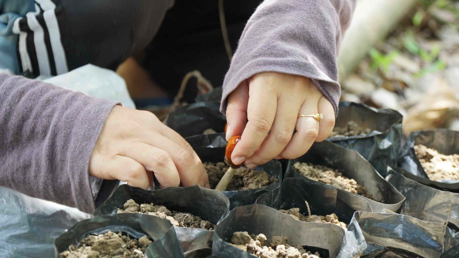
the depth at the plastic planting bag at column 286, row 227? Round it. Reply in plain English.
The estimated depth of the plastic planting bag at column 286, row 227 from the camera is 46cm.

